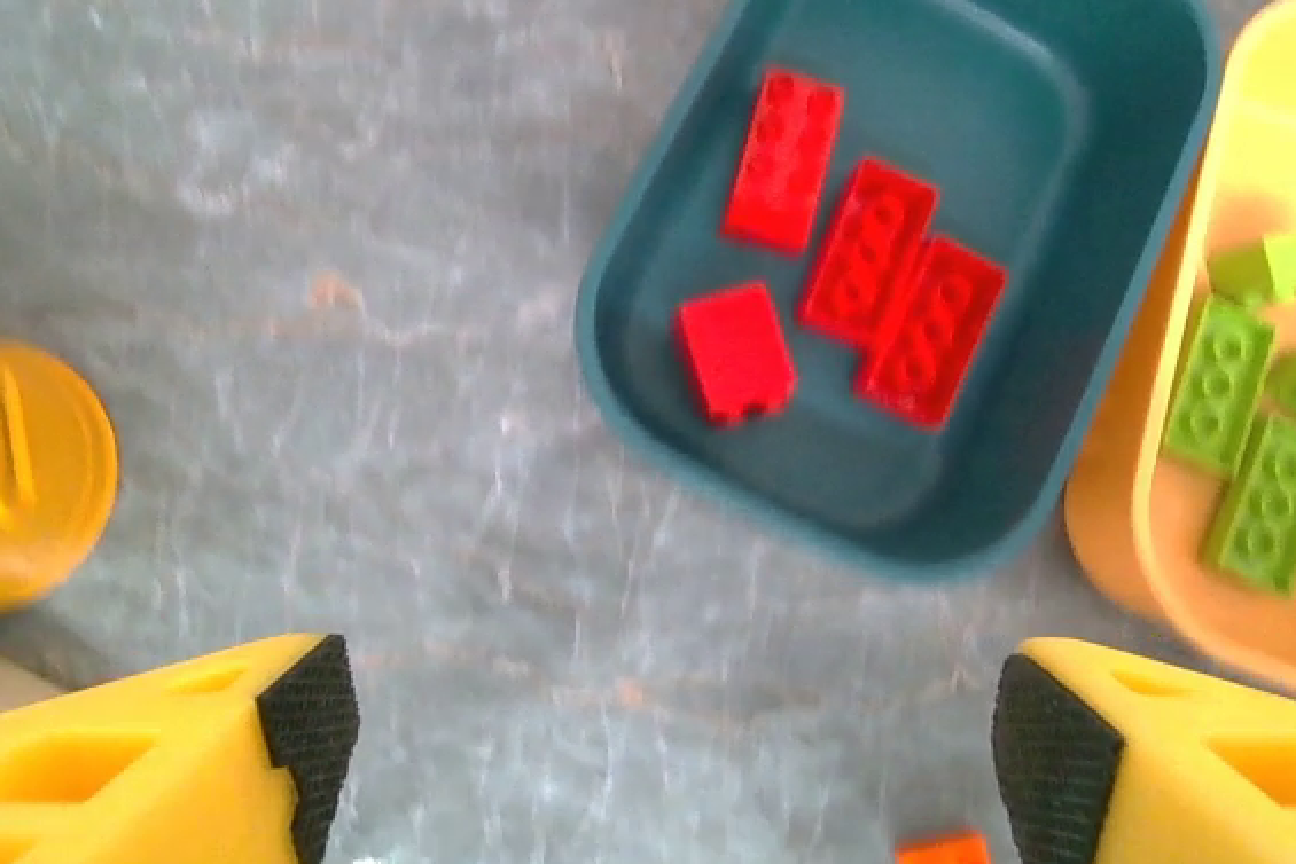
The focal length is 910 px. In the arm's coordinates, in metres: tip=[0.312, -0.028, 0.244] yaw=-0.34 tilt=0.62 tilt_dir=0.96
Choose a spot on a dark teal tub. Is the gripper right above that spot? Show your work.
Dark teal tub: pixel (1134, 46)
Spot straight below the gripper: (563, 537)
Offset right in the image: about 0.215 m
Offset up in the image: about 0.181 m
Image right, in the arm's axes = (cos(yaw), sin(yaw)) = (cos(-0.34), sin(-0.34)) = (0.943, -0.333)
Image up, in the arm's axes = (-sin(yaw), cos(yaw)) = (0.333, 0.943)
Move = offset right * image right + offset up * image up = 0.215 * (0.943, -0.333) + 0.181 * (0.333, 0.943) = (0.263, 0.099) m
New position = tip + move = (0.312, -0.028) + (0.263, 0.099) = (0.575, 0.071) m
Distance to move = sqrt(0.263^2 + 0.099^2) = 0.281 m
Lined up (within 0.02 m)? 0.281 >= 0.02, so no
